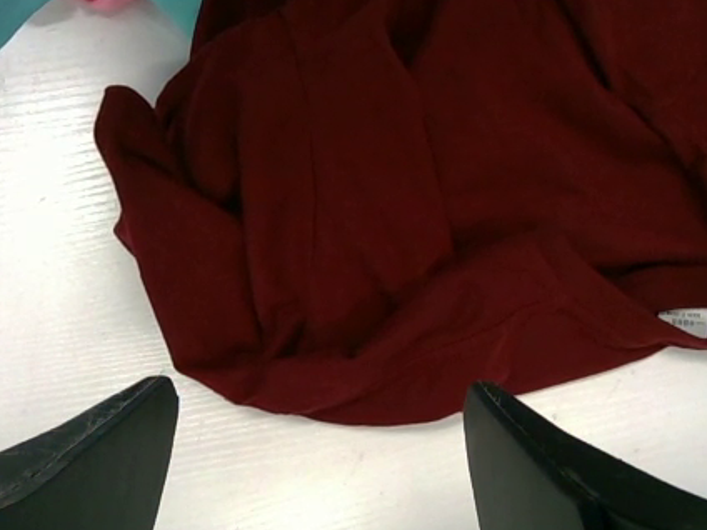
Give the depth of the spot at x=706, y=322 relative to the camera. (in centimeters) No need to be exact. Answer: Depth: 35 centimeters.
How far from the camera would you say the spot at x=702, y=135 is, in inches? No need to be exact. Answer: 12 inches from the camera.
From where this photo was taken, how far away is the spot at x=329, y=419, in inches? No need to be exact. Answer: Looks like 12 inches.
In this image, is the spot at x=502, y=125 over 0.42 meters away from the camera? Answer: No.
